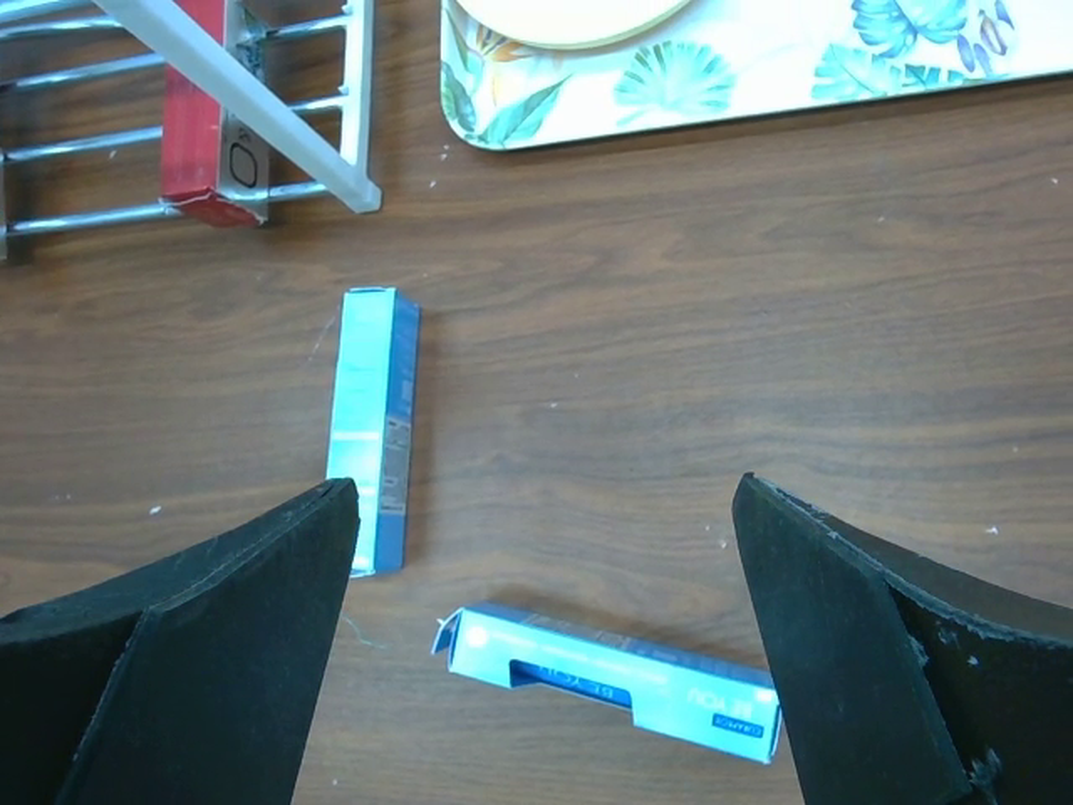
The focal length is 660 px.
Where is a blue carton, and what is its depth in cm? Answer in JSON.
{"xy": [378, 319], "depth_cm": 37.3}
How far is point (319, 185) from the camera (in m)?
0.398
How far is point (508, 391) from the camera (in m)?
0.388
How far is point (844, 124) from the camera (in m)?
0.367
